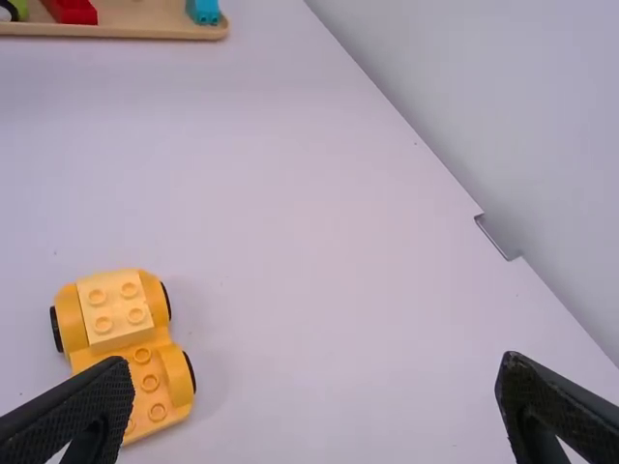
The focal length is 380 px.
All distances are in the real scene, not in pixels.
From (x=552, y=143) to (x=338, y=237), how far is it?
27.0 cm

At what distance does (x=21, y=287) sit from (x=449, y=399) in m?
0.305

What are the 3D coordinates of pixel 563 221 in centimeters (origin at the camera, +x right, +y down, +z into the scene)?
(28.4, -1.6, 42.2)

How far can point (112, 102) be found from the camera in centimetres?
34.2

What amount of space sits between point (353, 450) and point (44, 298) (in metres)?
0.215

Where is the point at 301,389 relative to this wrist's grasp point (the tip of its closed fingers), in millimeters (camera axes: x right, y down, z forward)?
(-7, 68, 159)

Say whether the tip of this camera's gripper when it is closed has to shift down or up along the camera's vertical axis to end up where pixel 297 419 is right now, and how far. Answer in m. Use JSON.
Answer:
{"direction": "down", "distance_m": 0.082}

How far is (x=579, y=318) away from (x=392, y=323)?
0.877 ft

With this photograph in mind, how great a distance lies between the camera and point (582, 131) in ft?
1.280

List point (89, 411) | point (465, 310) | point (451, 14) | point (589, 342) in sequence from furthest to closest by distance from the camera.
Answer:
point (451, 14)
point (589, 342)
point (465, 310)
point (89, 411)

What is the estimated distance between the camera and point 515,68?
42.7 cm

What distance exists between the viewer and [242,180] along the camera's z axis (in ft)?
1.136

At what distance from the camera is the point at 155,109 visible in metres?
0.357

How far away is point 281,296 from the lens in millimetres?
290

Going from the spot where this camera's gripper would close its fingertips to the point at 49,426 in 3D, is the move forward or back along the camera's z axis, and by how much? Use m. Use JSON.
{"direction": "back", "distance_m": 0.028}

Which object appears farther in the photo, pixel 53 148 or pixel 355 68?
pixel 355 68

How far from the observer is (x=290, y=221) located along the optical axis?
33.8 cm

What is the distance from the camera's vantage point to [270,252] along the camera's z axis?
1.018 feet

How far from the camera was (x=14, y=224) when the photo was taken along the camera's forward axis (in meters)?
0.247

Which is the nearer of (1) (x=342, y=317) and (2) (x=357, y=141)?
(1) (x=342, y=317)

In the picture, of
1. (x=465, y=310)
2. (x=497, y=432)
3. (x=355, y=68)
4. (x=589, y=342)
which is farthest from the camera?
(x=355, y=68)

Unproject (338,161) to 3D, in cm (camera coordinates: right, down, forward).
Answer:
(3.1, -8.2, 41.6)

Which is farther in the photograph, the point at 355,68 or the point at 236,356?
the point at 355,68

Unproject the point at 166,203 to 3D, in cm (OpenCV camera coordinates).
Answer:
(-11.4, -2.6, 30.1)

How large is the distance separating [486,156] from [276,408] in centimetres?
39.8

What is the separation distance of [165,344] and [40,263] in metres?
0.102

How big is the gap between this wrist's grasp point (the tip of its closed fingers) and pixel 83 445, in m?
0.053
